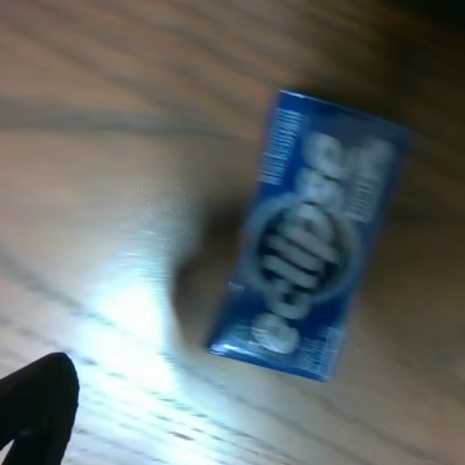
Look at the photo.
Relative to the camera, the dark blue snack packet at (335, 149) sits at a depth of 113 mm.
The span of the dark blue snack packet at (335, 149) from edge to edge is 35 mm.
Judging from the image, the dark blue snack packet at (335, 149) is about 76 mm long.
